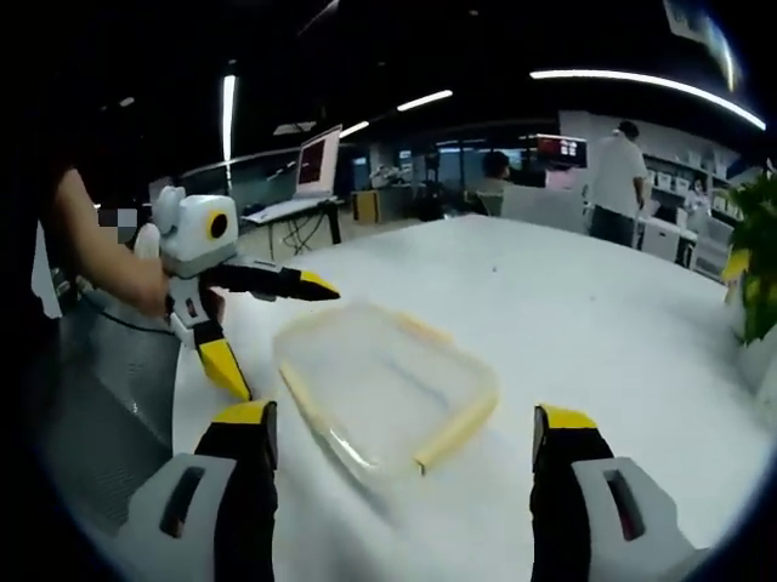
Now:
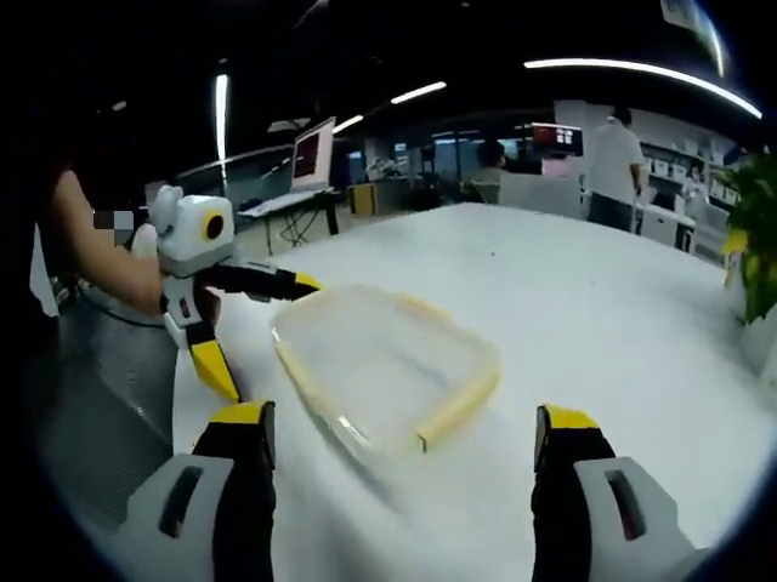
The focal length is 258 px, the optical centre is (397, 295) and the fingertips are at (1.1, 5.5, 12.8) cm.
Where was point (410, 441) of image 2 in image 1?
[409, 460]
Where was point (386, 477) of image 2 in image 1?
[385, 494]
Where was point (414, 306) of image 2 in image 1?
[416, 327]
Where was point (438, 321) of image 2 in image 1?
[439, 345]
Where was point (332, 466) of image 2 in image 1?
[332, 481]
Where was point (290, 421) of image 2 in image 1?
[293, 434]
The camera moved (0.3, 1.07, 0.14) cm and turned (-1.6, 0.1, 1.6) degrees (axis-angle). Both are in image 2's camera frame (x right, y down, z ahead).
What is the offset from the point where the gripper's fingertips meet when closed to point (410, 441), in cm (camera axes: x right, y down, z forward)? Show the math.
Match in image 1: (409, 460)
Lens distortion: too large to triangulate
Estimated depth ~ 16.8 cm
Right of the camera ~ 0.9 cm
Down from the camera ~ 10.8 cm
From the fingertips = (right, down, depth) - fingertips = (0.9, 10.8, 16.8) - (1.1, 5.5, 12.8) = (-0.2, 5.3, 4.0) cm
Would the fingertips close on that exact spot? no
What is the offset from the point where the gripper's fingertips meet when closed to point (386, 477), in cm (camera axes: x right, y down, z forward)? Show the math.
Match in image 1: (385, 494)
Lens distortion: too large to triangulate
Estimated depth ~ 14.5 cm
Right of the camera ~ -0.8 cm
Down from the camera ~ 12.5 cm
From the fingertips = (right, down, depth) - fingertips = (-0.8, 12.5, 14.5) - (1.1, 5.5, 12.8) = (-1.9, 7.0, 1.7) cm
Would the fingertips close on that exact spot? no
